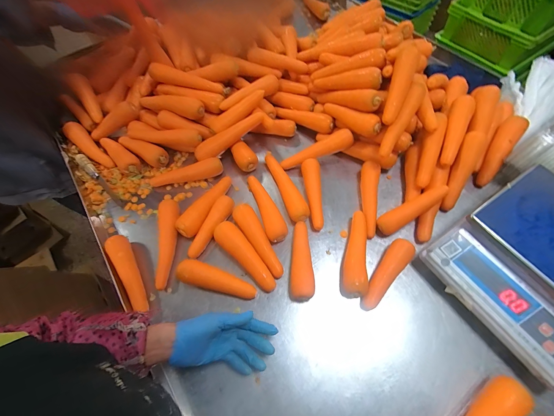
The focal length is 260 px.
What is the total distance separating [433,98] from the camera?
64.7 cm

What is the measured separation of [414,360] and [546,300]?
0.781ft

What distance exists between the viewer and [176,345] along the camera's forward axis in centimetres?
37.0

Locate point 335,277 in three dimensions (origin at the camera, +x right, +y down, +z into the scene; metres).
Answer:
(0.121, 0.145, 0.532)

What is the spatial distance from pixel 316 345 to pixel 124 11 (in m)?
0.933

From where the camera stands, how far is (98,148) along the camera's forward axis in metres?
0.699

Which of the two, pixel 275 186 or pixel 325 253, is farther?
pixel 275 186

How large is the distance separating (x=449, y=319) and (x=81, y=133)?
0.975m

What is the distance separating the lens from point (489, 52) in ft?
3.870

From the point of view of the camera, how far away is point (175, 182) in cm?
64.5

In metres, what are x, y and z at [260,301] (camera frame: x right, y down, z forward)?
(-0.032, 0.188, 0.514)

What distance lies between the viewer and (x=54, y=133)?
69.4cm

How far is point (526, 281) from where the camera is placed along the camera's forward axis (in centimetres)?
44.1

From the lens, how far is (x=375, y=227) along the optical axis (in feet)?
1.843

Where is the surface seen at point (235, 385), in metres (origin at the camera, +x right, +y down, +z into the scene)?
(-0.072, 0.312, 0.449)

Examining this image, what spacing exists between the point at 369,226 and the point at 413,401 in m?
0.314

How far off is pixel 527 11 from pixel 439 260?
1267 mm

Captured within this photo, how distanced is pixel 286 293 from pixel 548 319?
0.439m

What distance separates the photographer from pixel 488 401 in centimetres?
39.9

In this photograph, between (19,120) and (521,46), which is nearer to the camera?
(19,120)

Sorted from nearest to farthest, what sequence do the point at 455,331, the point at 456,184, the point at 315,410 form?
the point at 315,410, the point at 455,331, the point at 456,184

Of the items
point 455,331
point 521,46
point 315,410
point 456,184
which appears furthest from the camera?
point 521,46

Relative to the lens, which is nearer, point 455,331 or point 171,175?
point 455,331
